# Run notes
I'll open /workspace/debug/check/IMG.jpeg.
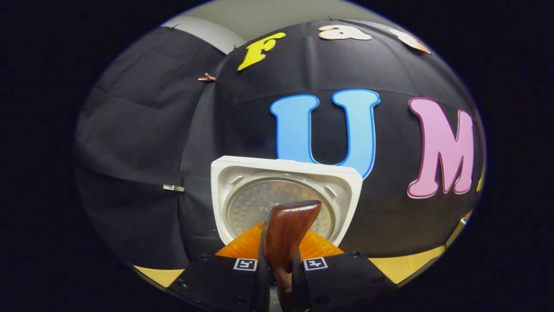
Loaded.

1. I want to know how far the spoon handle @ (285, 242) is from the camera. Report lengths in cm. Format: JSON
{"value_cm": 7.7}
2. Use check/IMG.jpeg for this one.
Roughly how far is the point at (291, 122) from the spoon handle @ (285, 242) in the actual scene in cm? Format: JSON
{"value_cm": 34.7}
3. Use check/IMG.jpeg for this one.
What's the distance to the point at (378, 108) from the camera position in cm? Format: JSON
{"value_cm": 26.3}
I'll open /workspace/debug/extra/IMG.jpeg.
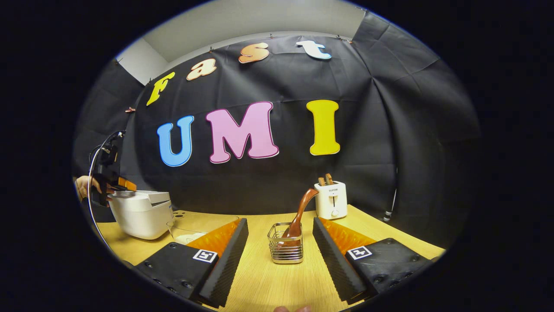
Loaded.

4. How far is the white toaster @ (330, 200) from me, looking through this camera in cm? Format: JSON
{"value_cm": 50.2}
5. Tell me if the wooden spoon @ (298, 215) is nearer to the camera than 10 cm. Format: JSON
{"value": false}
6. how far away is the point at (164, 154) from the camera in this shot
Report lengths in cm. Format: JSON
{"value_cm": 63.0}
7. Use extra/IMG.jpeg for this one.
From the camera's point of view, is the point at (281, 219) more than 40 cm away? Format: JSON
{"value": true}
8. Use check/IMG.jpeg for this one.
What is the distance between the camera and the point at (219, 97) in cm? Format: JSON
{"value_cm": 54.5}
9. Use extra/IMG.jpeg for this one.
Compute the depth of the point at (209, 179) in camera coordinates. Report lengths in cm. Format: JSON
{"value_cm": 68.6}
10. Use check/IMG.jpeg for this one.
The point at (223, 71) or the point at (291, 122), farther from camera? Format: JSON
{"value": "point at (223, 71)"}
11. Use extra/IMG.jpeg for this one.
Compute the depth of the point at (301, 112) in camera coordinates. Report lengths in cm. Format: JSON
{"value_cm": 63.5}
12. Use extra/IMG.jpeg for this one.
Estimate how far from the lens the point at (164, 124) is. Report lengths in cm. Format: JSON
{"value_cm": 62.2}
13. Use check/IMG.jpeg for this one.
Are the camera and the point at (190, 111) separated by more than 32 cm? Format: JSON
{"value": true}
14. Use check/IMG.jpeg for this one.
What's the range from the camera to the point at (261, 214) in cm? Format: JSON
{"value_cm": 17.1}
